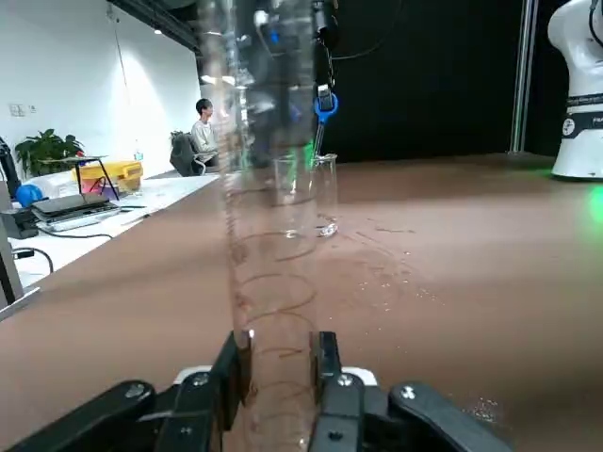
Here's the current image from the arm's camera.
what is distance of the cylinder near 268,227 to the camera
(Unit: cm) Approximately 11.3 centimeters.
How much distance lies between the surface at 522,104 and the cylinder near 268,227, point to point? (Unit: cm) Approximately 156.3 centimeters.
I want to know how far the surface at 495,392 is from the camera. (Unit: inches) Approximately 9.1 inches.
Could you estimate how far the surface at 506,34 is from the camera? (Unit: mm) Approximately 1293 millimeters.
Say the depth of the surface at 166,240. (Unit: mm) Approximately 621 millimeters.
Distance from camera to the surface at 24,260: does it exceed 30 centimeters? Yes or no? Yes.
